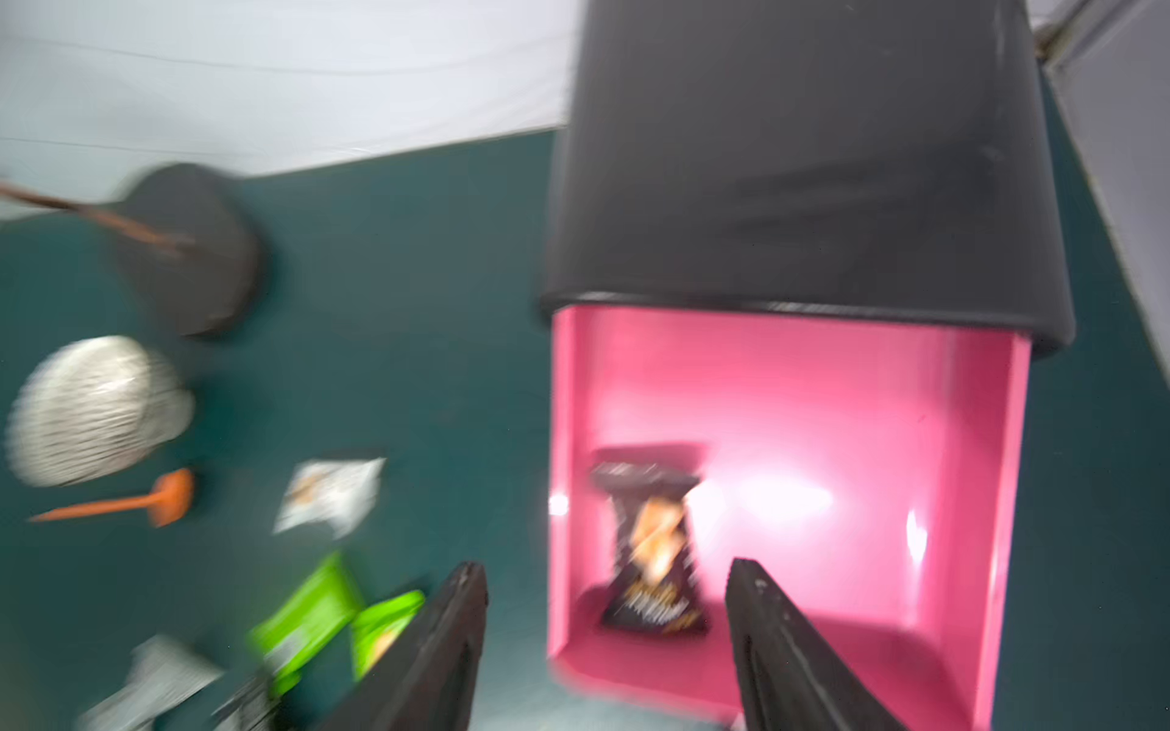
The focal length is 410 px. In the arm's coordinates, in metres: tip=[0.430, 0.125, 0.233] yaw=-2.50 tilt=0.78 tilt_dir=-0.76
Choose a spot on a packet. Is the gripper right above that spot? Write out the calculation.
Packet: pixel (655, 605)
Spot straight below the gripper: (633, 541)
Error right in the image ≈ 0.010 m
Error up in the image ≈ -0.026 m
Image right, in the arm's axes = (cos(yaw), sin(yaw)) = (cos(-2.50), sin(-2.50)) = (-0.801, -0.598)
Image up, in the arm's axes = (-sin(yaw), cos(yaw)) = (0.598, -0.801)
Move = error right × image right + error up × image up = 0.010 × (-0.801, -0.598) + (-0.026) × (0.598, -0.801) = (-0.024, 0.015) m
Goal = tip + move = (0.430, 0.125) + (-0.024, 0.015) = (0.406, 0.140) m
Length of the move = √((-0.024)² + 0.015²) = 0.028 m
Lined up (within 0.02 m)? 0.028 ≥ 0.02, so no
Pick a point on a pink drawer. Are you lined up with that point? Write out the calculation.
Pink drawer: pixel (847, 427)
Spot straight below the gripper: (633, 541)
Error right in the image ≈ 0.102 m
Error up in the image ≈ 0.049 m
Image right, in the arm's axes = (cos(yaw), sin(yaw)) = (cos(-2.50), sin(-2.50)) = (-0.801, -0.598)
Image up, in the arm's axes = (-sin(yaw), cos(yaw)) = (0.598, -0.801)
Move = error right × image right + error up × image up = 0.102 × (-0.801, -0.598) + 0.049 × (0.598, -0.801) = (-0.052, -0.100) m
Goal = tip + move = (0.430, 0.125) + (-0.052, -0.100) = (0.378, 0.025) m
Length of the move = √((-0.052)² + (-0.100)²) = 0.113 m
Lined up (within 0.02 m)? 0.113 ≥ 0.02, so no
